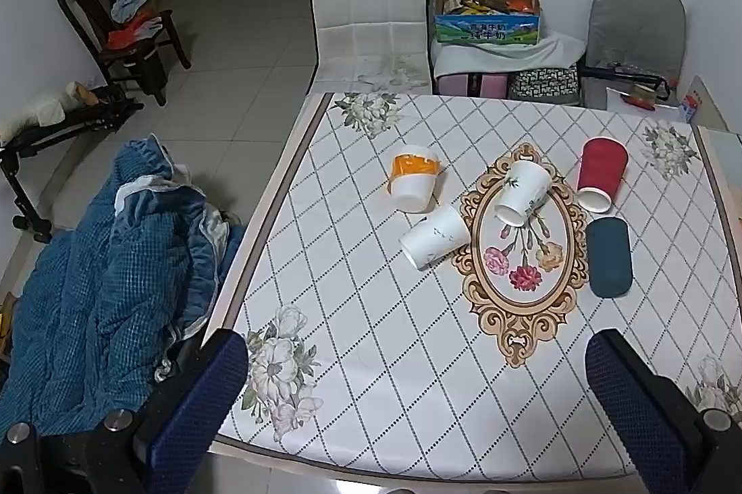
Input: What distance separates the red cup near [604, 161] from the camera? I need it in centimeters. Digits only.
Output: 64.8
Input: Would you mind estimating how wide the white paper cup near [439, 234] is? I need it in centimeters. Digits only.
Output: 6.2
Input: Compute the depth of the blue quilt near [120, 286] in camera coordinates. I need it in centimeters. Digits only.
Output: 84.9
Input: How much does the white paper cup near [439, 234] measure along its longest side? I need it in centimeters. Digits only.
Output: 9.6
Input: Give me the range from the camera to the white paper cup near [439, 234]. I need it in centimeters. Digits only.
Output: 58.9
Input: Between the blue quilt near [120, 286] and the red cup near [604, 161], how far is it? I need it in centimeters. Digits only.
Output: 112.4
